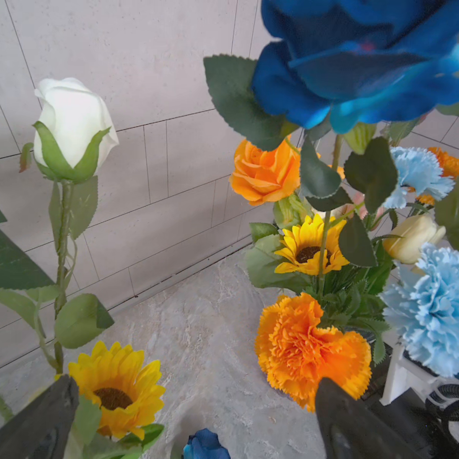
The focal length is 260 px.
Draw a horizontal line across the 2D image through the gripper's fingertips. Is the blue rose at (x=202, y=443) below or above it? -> below
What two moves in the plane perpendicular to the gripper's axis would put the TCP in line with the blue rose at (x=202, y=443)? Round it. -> right 1 centimeter and down 30 centimeters
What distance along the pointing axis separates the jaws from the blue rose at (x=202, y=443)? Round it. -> 13 centimeters
